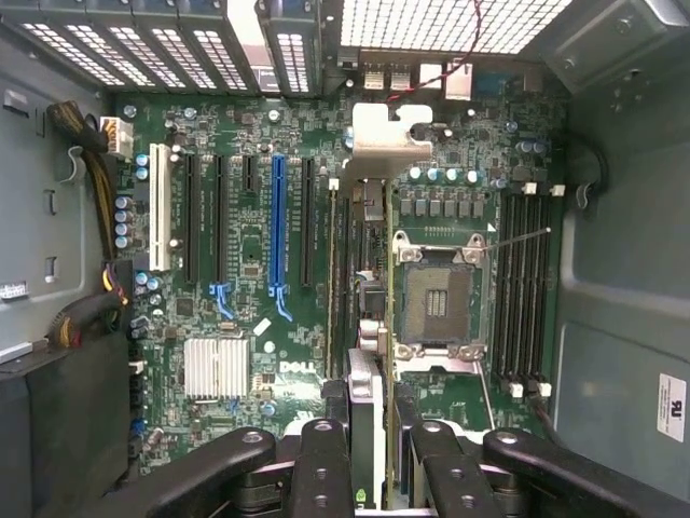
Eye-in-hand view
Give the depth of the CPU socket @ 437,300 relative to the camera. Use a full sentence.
In this image, the depth of the CPU socket @ 437,300 is roughly 30.9 cm.
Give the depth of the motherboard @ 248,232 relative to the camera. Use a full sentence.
In this image, the depth of the motherboard @ 248,232 is roughly 30.2 cm.
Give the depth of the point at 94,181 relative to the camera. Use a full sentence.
In this image, the depth of the point at 94,181 is roughly 27.7 cm.
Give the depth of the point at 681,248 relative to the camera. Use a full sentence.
In this image, the depth of the point at 681,248 is roughly 20.8 cm.
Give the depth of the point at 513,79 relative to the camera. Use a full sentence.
In this image, the depth of the point at 513,79 is roughly 29.1 cm.
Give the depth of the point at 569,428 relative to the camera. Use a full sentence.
In this image, the depth of the point at 569,428 is roughly 29.7 cm.
